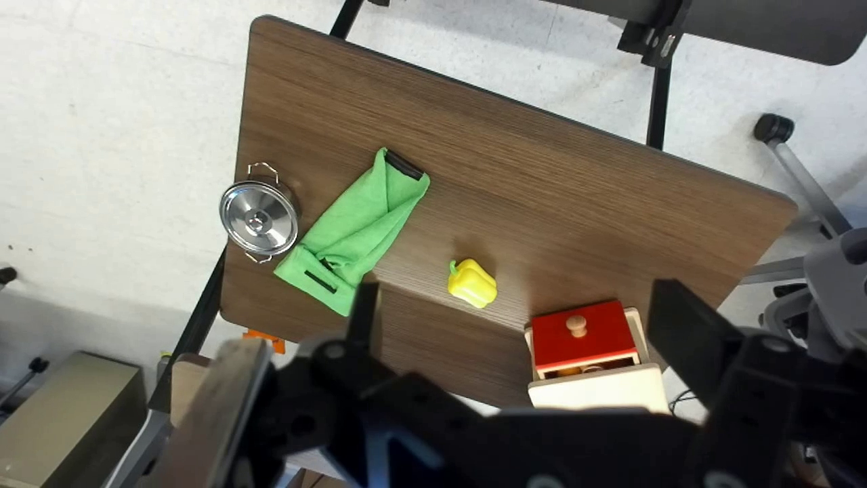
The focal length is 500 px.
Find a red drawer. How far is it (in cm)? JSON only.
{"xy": [583, 331], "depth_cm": 61.9}
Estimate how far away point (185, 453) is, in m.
0.083
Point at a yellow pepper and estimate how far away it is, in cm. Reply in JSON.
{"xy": [472, 282], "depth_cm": 62.1}
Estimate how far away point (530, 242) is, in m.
0.613
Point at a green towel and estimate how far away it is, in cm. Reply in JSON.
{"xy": [358, 224], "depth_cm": 62.1}
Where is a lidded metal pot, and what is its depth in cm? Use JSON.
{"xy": [258, 216], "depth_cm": 60.4}
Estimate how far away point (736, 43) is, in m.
0.483
